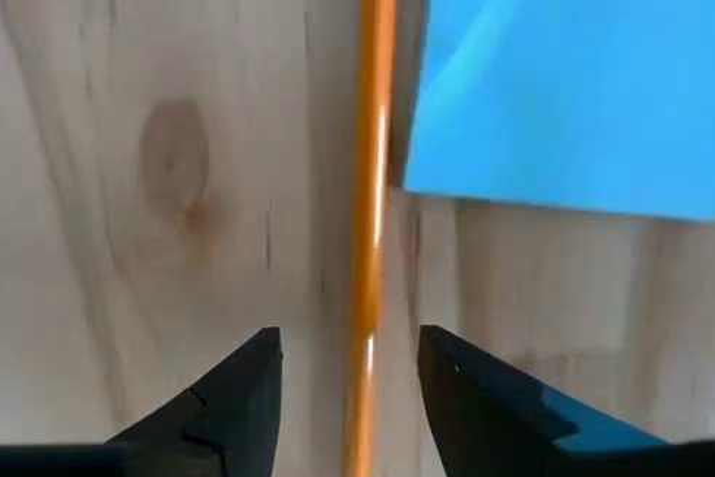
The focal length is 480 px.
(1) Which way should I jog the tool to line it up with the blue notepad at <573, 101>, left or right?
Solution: Compared with the jaws, the blue notepad at <573, 101> is off to the right.
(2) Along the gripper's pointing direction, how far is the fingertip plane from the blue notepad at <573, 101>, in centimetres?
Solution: Ignoring sideways offset, the blue notepad at <573, 101> is ahead of the fingertips along the tool axis by 1.5 cm.
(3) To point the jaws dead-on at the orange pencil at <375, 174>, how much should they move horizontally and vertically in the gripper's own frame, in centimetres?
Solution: The sideways and vertical offset from the gripper's axis to the orange pencil at <375, 174> is 0.4 cm right and 3.7 cm up.
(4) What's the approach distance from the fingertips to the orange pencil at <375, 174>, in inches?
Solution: Along where the gripper points, the separation between its tips and the orange pencil at <375, 174> is 0.4 in.
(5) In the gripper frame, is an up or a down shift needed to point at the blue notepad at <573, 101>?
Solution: To aim directly at the blue notepad at <573, 101>, the end effector must shift, in its own frame, up.
